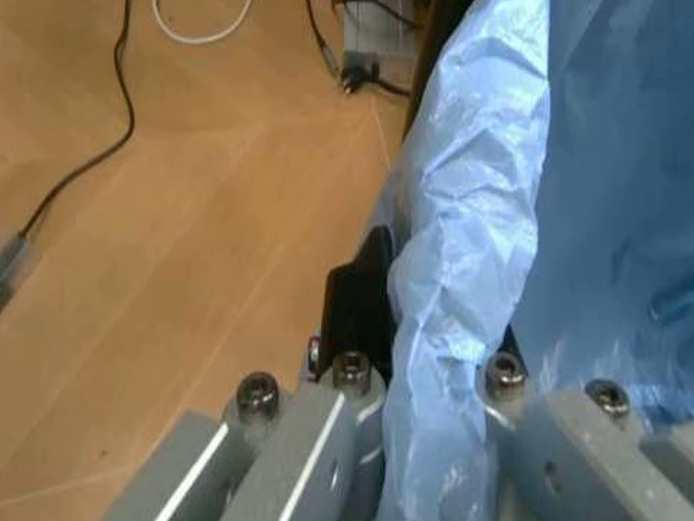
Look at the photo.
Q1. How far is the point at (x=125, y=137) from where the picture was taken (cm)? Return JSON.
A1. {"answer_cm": 79}

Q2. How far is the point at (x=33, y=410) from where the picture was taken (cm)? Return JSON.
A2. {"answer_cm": 61}

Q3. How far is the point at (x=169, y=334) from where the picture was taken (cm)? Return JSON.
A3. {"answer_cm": 67}

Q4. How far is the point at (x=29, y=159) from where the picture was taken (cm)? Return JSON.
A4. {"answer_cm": 76}

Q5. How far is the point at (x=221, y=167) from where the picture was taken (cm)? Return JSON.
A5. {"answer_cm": 78}

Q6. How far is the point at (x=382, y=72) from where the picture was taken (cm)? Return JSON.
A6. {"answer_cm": 87}

